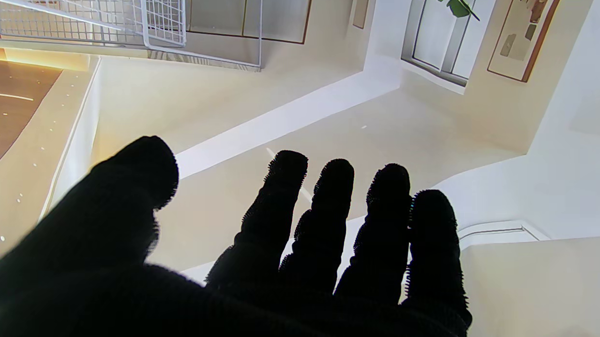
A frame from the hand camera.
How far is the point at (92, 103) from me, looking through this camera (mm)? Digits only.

605

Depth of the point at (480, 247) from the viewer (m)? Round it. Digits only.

0.49

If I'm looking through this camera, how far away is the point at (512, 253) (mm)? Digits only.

470

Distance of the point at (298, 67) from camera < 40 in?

Yes

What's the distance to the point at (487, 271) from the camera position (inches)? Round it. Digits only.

19

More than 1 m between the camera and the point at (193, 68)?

No

